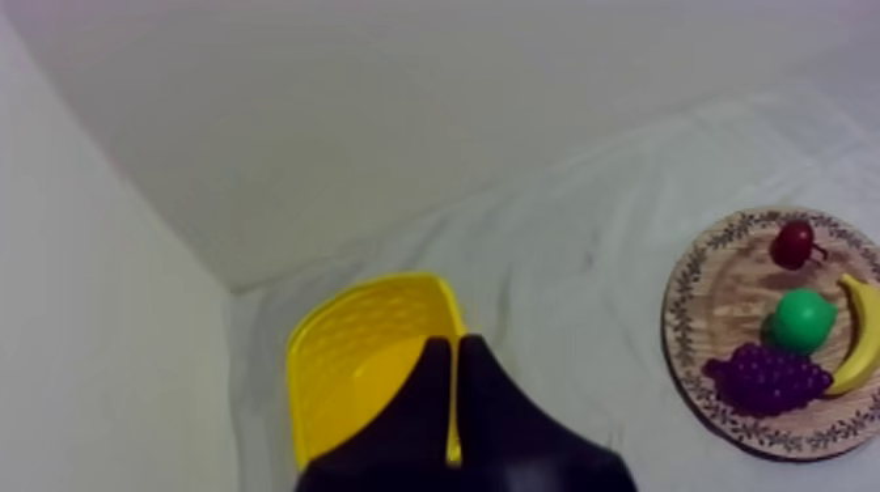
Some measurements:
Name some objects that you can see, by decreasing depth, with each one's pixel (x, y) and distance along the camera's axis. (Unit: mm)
round patterned plate: [719, 296]; 525 mm
red cherry: [794, 244]; 489 mm
green toy fruit: [803, 319]; 417 mm
purple grape bunch: [758, 381]; 409 mm
yellow banana: [859, 367]; 378 mm

